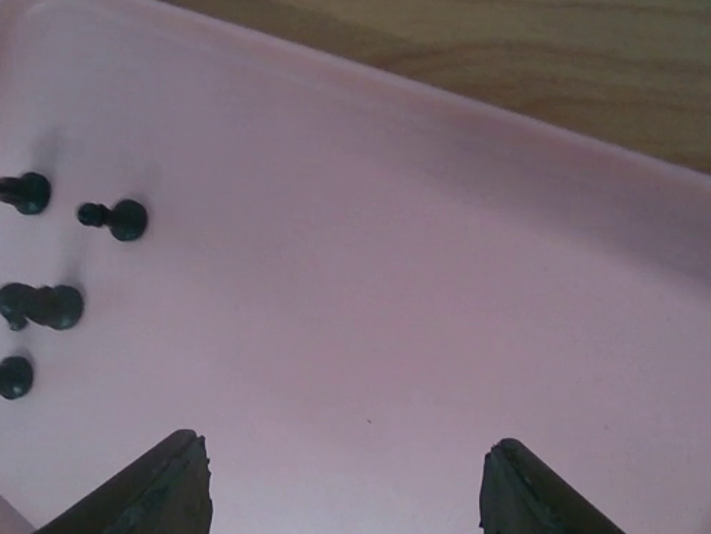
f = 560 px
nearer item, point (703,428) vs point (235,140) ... Point (703,428)
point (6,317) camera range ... 19.1 cm
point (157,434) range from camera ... 19.7 cm
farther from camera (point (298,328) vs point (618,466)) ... Point (298,328)
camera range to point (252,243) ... 18.5 cm
